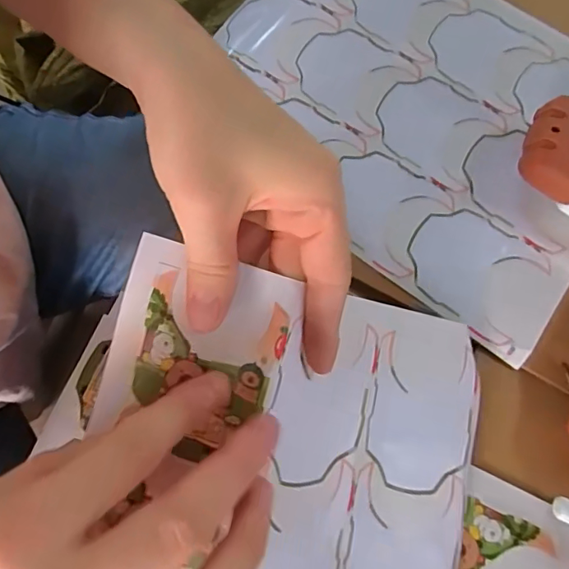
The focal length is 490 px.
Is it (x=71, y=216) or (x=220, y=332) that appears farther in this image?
(x=71, y=216)

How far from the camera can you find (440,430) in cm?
26.5

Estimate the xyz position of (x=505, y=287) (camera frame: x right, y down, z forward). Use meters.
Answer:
(0.121, -0.003, 0.286)

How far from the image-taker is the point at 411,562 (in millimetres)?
262

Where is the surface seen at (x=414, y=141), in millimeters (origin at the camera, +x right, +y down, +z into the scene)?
(78, -89, 289)

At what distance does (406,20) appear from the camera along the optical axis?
29.7 centimetres

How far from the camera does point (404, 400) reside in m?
0.258

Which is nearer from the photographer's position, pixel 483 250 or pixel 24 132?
pixel 483 250

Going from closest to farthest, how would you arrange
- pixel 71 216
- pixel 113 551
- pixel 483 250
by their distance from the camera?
pixel 113 551
pixel 483 250
pixel 71 216

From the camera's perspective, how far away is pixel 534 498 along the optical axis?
0.912ft

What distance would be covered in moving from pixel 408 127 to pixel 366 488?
0.637 ft

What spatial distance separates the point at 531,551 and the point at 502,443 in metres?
0.046

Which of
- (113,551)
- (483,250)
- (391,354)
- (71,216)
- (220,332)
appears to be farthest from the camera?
(71,216)

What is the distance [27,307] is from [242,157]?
242 mm

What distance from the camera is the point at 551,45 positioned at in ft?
0.982

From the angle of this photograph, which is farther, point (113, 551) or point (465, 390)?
point (465, 390)

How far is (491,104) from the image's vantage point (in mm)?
296

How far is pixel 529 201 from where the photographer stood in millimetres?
287

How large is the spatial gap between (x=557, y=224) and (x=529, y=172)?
36mm

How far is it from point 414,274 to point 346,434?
9.4 centimetres

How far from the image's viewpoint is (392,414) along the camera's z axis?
25.5 cm

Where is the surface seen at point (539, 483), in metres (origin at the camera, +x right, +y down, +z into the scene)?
(0.126, 0.093, 0.279)

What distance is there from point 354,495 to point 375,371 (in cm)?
5.5
